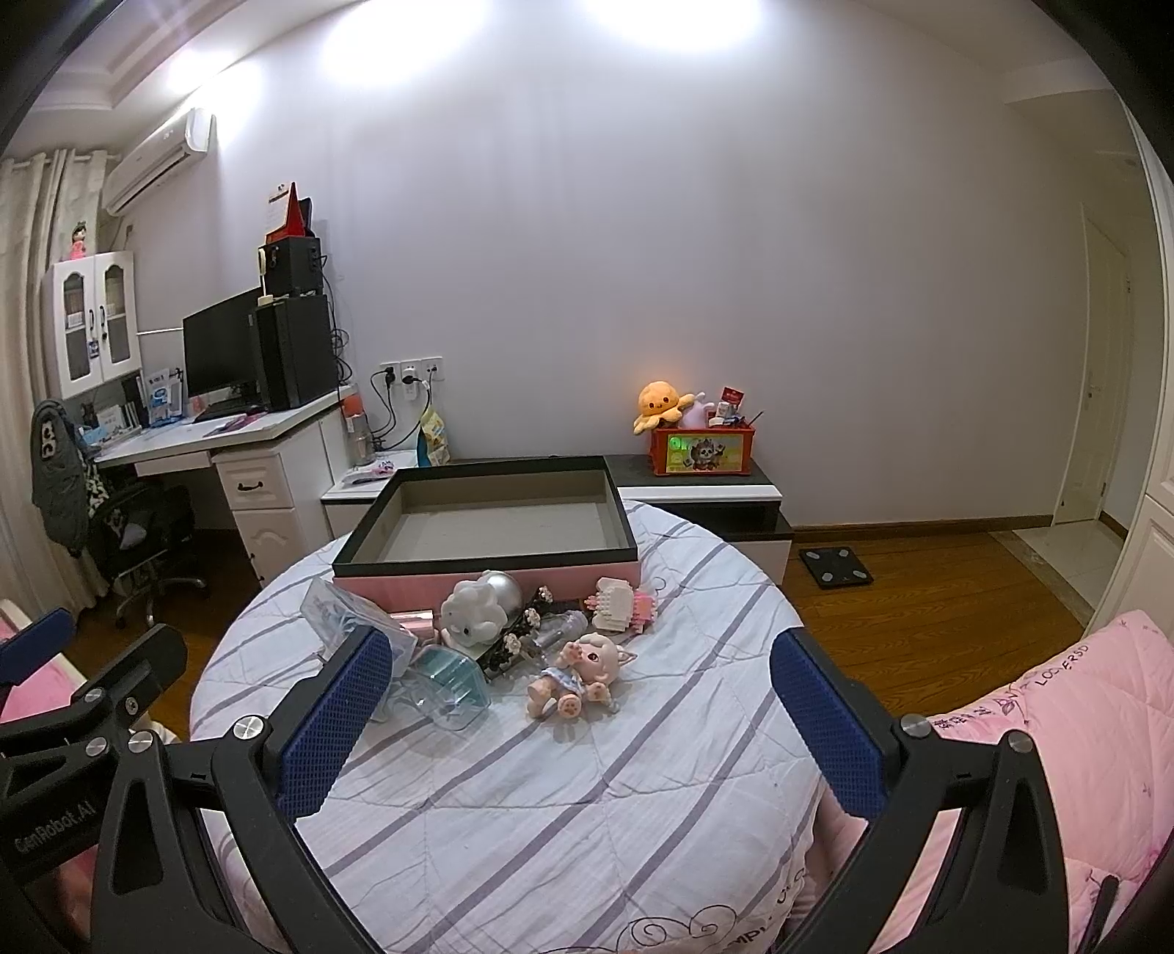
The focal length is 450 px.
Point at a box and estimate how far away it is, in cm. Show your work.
Pixel: (703, 452)
Opposite edges: (701, 428), (701, 475)
Size in pixels = 475 - 428 = 47 px
Actual size: about 15.2 cm
Depth = focal length * actual size / size in pixels = 450 * 15.2 / 47 = 145.5 cm
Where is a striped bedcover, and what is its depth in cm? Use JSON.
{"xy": [654, 826], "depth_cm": 20.9}
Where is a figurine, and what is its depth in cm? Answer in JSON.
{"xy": [588, 664], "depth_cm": 30.2}
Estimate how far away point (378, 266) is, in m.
1.35
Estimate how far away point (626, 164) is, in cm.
119.1
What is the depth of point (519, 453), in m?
1.66
